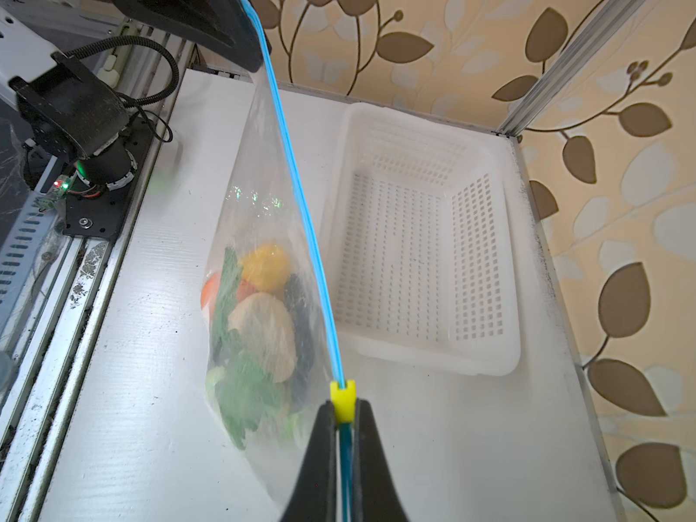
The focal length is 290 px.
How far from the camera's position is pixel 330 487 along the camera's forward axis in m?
0.07

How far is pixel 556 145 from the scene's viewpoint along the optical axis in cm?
61.2

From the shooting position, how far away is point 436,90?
25.63 inches

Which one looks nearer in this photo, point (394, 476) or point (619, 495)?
point (394, 476)

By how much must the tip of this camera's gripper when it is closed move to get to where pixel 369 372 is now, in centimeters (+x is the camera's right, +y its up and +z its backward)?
(3.3, -9.7, -31.7)

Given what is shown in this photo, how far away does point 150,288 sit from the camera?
0.38 m

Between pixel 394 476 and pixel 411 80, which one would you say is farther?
pixel 411 80

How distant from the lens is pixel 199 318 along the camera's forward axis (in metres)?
0.38

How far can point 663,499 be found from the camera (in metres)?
0.41

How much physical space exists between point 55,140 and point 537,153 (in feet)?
2.70

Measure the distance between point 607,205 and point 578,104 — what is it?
0.21 meters

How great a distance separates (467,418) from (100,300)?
0.51 meters

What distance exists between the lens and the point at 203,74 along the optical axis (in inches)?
20.85

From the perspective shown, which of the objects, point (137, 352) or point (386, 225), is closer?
point (137, 352)

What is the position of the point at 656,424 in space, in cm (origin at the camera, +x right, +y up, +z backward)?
(43.0, -21.5, -42.1)

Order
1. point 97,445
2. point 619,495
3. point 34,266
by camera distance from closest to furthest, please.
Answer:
point 97,445 < point 34,266 < point 619,495

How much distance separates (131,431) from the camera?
1.071 ft

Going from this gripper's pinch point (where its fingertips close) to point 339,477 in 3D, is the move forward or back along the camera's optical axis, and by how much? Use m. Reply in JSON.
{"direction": "back", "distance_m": 0.017}

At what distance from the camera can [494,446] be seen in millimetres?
419

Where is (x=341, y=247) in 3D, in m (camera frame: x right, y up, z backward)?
(-0.009, 0.020, -0.466)

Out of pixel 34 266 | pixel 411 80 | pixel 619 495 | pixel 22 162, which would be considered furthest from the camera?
pixel 411 80

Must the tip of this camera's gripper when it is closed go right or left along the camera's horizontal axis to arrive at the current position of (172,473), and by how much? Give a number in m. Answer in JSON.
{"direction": "left", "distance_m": 0.190}

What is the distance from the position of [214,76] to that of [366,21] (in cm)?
29.9

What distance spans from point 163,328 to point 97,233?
5.88 inches

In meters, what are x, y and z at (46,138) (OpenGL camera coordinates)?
(-0.322, 0.123, -0.302)

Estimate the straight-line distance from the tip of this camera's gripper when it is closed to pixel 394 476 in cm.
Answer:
35.2

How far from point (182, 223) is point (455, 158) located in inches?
17.71
